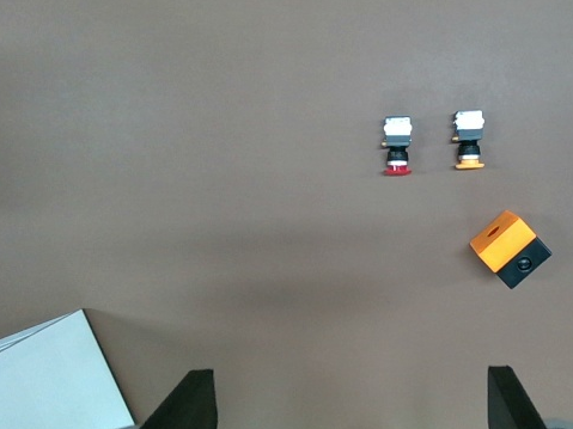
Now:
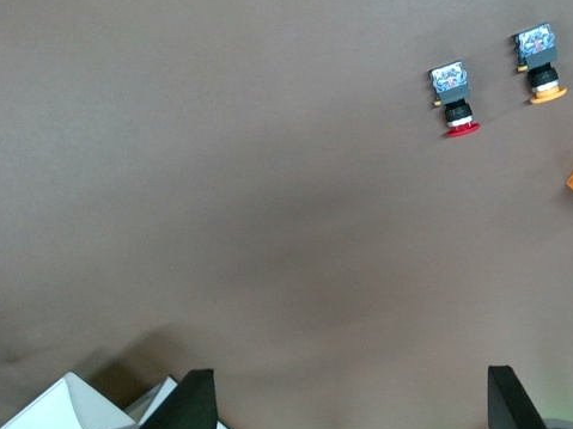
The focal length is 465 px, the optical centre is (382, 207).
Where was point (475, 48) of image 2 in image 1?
[425, 113]
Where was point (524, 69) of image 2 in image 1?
[456, 140]
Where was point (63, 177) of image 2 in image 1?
[69, 107]
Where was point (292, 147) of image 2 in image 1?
[261, 143]
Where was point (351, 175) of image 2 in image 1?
[300, 180]
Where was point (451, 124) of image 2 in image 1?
[389, 164]
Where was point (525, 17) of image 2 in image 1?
[468, 103]
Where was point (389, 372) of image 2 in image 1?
[277, 367]
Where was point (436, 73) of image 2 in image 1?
[388, 120]
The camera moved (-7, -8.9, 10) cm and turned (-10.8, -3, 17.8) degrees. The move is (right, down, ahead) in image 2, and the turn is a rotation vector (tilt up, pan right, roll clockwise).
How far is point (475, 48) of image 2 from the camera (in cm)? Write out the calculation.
Match in image 1: (425, 113)
Lens distortion: small
With the camera's turn undone = (425, 113) rotated by (10.8, 3, -17.8) degrees = (406, 4)
Disparity in x = 406 - 475 = -69 px
Pixels from centre = 406 - 382 = 24 px
Depth = (focal length * move right - pixels from centre * move ahead) / disparity = (465 * (-7) - 24 * 10) / (-69) = (-3255 - 240) / (-69) = -3495 / (-69) = 50.7 cm
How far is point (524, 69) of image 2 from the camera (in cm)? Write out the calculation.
Match in image 1: (456, 140)
Lens distortion: small
With the camera's turn undone = (456, 140) rotated by (10.8, 3, -17.8) degrees = (446, 22)
Disparity in x = 446 - 524 = -78 px
Pixels from centre = 446 - 382 = 64 px
Depth = (focal length * move right - pixels from centre * move ahead) / disparity = (465 * (-7) - 64 * 10) / (-78) = (-3255 - 640) / (-78) = -3895 / (-78) = 49.9 cm
